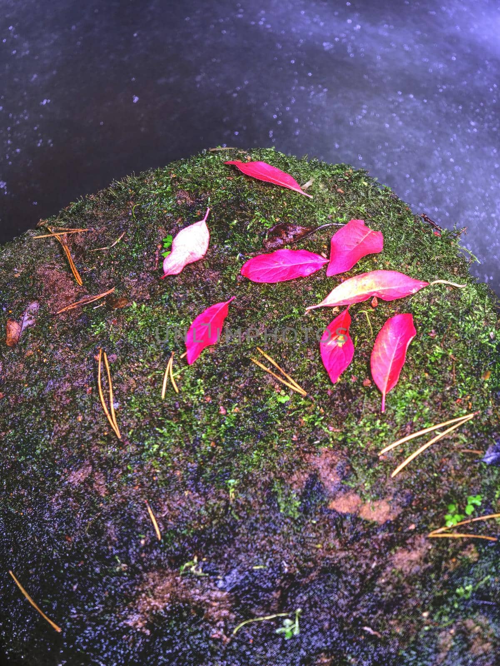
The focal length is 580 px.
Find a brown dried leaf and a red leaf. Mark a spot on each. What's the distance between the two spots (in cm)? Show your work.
Brown dried leaf: at (284, 235), depth ≈ 35.2 cm
Red leaf: at (372, 288), depth ≈ 32.9 cm
Gap in the image plane ≈ 5.9 cm
Depth gap = 35.2 - 32.9 = 2.3 cm
Straight-line distance = sqrt(gap in the image plane^2 + depth gap^2) = sqrt(5.9^2 + 2.3^2) = 6.3 cm
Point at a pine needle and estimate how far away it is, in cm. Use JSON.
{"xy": [423, 432], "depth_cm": 29.2}
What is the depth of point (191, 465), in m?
0.291
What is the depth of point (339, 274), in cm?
33.9
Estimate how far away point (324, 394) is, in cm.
30.3
